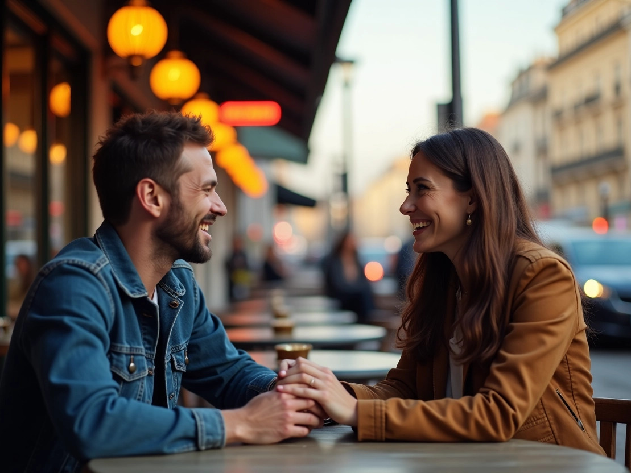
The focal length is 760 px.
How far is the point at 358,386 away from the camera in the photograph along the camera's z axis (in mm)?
2110

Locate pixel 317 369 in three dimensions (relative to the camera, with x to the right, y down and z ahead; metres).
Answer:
(0.00, 0.33, 1.91)

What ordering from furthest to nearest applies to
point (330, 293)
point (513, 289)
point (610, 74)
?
point (610, 74) > point (330, 293) > point (513, 289)

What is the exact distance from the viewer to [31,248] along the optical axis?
5700mm

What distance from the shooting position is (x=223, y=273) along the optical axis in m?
17.3

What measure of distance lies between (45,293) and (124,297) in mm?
215

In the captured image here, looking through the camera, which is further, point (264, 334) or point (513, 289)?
point (264, 334)

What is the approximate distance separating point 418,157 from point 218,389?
887 mm

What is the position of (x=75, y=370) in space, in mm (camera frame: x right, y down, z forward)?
(-489, 274, 1542)

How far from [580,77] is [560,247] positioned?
15861mm

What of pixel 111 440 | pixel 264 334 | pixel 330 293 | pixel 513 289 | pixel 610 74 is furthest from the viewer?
pixel 610 74

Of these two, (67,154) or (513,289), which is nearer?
(513,289)

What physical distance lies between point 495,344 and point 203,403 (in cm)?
398

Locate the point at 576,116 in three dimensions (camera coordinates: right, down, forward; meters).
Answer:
(11.83, -5.45, 34.48)

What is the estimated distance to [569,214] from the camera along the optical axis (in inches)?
1768

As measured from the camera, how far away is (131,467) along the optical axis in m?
1.44

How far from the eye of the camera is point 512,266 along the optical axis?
1955 millimetres

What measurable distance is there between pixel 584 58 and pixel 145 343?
12856 millimetres

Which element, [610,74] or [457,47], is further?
[610,74]

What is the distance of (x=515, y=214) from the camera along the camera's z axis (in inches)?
82.2

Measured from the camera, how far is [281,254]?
46983 mm

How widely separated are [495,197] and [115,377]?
1.08 meters

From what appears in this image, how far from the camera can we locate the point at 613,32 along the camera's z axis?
7063 mm
